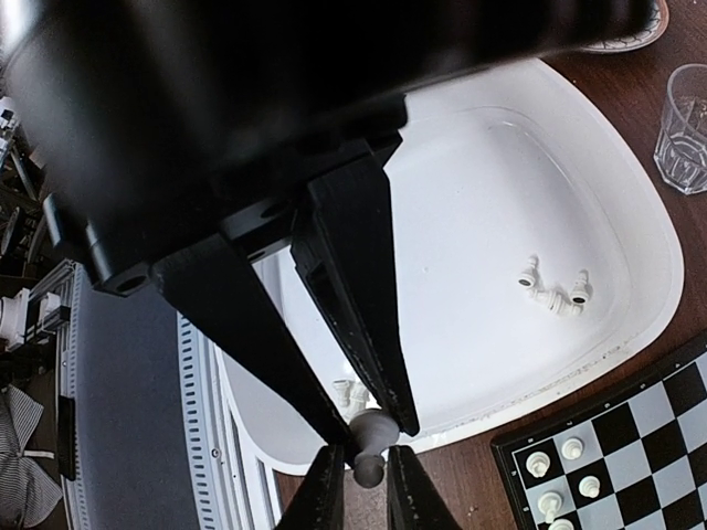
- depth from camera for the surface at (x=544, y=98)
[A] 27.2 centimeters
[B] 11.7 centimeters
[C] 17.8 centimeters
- [A] 27.2 centimeters
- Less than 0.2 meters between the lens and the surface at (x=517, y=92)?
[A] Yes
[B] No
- [B] No
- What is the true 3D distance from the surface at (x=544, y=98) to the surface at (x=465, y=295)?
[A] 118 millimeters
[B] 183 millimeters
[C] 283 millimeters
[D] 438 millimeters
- [B] 183 millimeters
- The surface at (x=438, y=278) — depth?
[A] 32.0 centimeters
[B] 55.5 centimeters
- [A] 32.0 centimeters
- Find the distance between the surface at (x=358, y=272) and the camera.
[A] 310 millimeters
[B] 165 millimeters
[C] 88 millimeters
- [C] 88 millimeters
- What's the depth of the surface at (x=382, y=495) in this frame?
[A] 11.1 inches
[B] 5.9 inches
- [A] 11.1 inches
